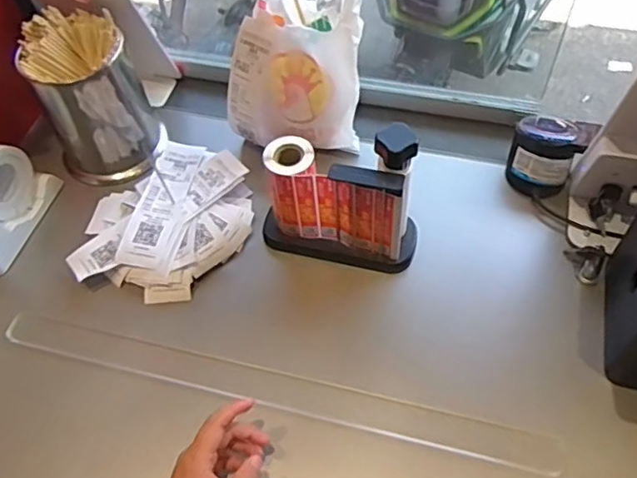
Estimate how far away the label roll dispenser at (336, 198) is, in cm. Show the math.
Edge pixels: (262, 228), (417, 228)
True span ≈ 17.4 cm
Apparent span = 417 − 262 = 155 px
Focal length ≈ 590 px
Distance = focal length × true span / apparent span = 590 × 17.4 / 155 = 66.2 cm
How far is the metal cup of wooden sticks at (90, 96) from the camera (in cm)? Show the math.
Edge pixels: (47, 6), (134, 181)
True span ≈ 25.7 cm
Apparent span = √((134 − 47)² + (181 − 6)²) = 195 px
Distance = focal length × true span / apparent span = 590 × 25.7 / 195 = 77.8 cm
